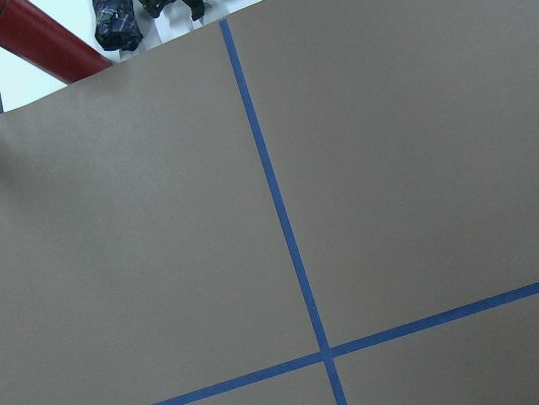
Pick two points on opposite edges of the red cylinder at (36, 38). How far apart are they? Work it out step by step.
Physical span ~ 5.6 cm
Edges: (23, 57), (51, 19)
Span in the image = sqrt((51 - 23)**2 + (57 - 19)**2) = 47 px
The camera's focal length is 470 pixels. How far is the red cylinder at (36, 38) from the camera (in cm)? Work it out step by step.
Depth = focal length * physical span / span in the image = 470 * 5.6 / 47 = 56.0 cm
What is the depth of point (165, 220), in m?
0.537
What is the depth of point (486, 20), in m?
0.495
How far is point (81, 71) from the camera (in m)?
0.625
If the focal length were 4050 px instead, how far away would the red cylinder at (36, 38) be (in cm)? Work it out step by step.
Depth = focal length * physical span / span in the image = 4050 * 5.6 / 47 = 482.6 cm
